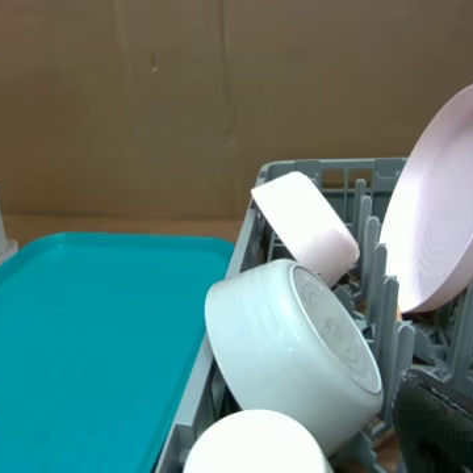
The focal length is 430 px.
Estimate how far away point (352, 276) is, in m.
0.45
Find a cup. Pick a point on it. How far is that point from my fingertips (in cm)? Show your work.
Where the fingertips would meet: pixel (186, 391), depth ~ 9.5 cm
Cup: pixel (251, 447), depth ~ 16.4 cm
Forward = object depth - fingertip depth = 16.4 - 9.5 = 6.9 cm
Right of the fingertips ~ 2.5 cm
Down from the fingertips ~ 4.7 cm
Straight-line distance = sqrt(forward**2 + right**2 + down**2) = sqrt(6.9**2 + 2.5**2 + 4.7**2) = 8.7 cm
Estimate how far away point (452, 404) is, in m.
0.08
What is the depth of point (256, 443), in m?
0.17
